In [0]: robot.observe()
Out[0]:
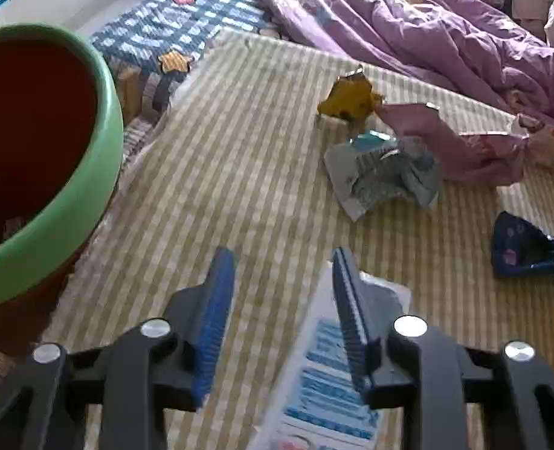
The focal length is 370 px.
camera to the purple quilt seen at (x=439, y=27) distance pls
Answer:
approx. 86.8 cm
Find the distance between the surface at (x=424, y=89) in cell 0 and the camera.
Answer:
approx. 36.4 cm
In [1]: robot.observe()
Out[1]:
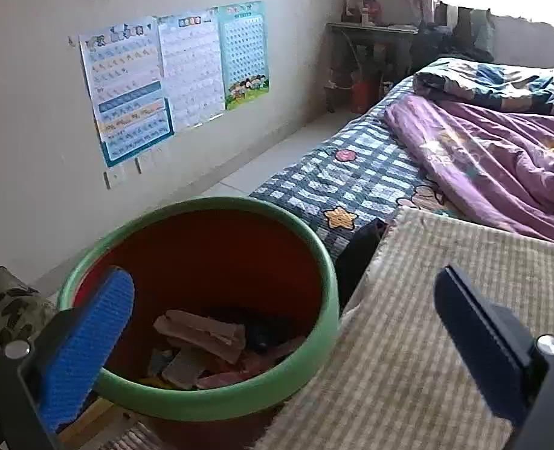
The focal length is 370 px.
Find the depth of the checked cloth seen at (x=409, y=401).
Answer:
approx. 26.0 cm
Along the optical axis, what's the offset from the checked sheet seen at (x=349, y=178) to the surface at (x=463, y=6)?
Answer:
approx. 103.0 cm
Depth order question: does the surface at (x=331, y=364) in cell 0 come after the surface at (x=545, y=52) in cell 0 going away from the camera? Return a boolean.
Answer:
false
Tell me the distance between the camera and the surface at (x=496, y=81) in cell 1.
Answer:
approx. 153.4 cm
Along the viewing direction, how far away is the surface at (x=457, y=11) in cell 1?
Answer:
approx. 221.1 cm
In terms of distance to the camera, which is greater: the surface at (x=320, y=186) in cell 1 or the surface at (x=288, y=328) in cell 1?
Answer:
the surface at (x=320, y=186) in cell 1
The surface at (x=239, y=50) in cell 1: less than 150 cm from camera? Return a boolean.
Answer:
false
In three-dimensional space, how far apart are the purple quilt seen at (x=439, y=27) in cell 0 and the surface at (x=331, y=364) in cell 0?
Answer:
approx. 101.0 cm
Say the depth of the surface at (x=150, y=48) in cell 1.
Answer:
approx. 142.9 cm
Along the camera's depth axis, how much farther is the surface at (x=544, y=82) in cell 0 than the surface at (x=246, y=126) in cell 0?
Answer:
approx. 55.8 cm
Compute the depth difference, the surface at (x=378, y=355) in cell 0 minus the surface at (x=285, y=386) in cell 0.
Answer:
approx. -11.2 cm
